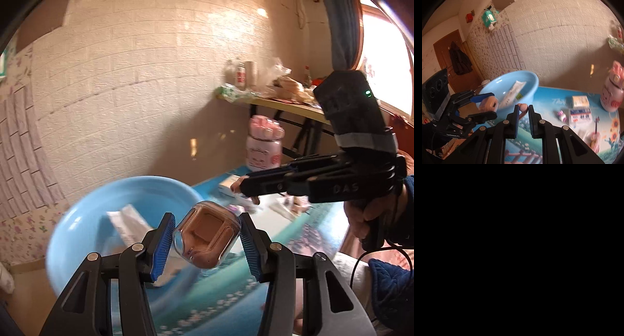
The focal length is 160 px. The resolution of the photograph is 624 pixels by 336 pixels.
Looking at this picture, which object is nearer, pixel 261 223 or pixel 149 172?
pixel 261 223

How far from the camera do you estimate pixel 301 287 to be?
0.491 ft

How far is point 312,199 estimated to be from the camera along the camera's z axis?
0.300 ft

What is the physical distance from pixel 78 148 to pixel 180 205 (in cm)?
60.1

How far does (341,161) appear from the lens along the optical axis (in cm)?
11.6

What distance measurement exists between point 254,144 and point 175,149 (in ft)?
1.533

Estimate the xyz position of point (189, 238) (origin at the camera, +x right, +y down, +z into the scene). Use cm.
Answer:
(-1.1, 4.1, 9.7)

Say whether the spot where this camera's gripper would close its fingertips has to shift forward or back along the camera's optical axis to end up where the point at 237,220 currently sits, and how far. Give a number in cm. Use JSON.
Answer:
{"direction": "back", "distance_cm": 2.3}

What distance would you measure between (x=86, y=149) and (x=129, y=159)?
0.217 m

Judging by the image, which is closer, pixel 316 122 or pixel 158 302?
pixel 158 302

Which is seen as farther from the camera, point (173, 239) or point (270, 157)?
point (270, 157)

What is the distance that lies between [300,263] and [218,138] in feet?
2.837

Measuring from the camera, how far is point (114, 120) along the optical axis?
0.562 meters

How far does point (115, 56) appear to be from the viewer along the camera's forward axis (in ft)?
1.402

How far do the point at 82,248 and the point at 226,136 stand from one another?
0.871 meters

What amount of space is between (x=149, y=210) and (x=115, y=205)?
0.227ft

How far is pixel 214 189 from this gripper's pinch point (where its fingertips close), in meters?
0.265

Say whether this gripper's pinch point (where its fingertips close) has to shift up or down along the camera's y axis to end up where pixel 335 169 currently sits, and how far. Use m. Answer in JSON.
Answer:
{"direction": "up", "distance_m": 0.040}

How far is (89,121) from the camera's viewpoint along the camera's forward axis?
19.59 inches

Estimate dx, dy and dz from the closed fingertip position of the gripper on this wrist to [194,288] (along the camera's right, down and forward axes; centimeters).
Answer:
(-1.8, 12.8, 5.6)

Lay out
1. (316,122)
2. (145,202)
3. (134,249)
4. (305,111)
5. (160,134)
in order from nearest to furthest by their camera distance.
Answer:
(134,249), (145,202), (305,111), (316,122), (160,134)

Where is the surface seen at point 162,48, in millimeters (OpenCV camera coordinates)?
(-194, -552, 505)

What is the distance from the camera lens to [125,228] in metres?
0.218

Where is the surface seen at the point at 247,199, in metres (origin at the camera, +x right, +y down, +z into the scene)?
(0.082, 0.050, 0.316)

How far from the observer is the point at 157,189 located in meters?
0.271

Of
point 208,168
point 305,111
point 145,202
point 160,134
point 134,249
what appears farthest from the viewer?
point 208,168

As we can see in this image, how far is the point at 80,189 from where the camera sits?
583 millimetres
